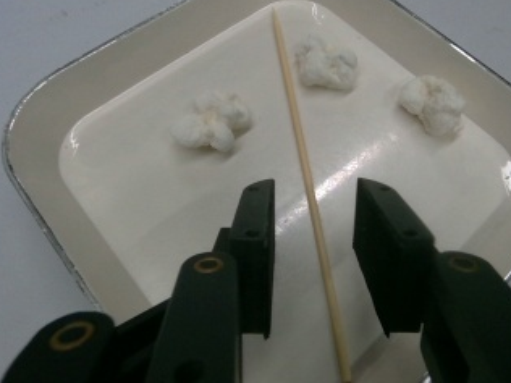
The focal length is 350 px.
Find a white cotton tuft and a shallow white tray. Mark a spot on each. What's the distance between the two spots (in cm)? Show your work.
White cotton tuft: at (325, 63), depth ≈ 13.6 cm
Shallow white tray: at (130, 197), depth ≈ 12.4 cm
Gap in the image plane ≈ 8.8 cm
Depth gap = 13.6 − 12.4 = 1.2 cm
Total distance = √(gap in the image plane² + depth gap²) = √(8.8² + 1.2²) = 8.9 cm
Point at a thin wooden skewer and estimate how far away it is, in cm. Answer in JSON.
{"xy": [325, 270], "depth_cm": 11.5}
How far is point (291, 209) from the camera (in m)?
0.123
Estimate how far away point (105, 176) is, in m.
0.127
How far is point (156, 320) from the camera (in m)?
0.064
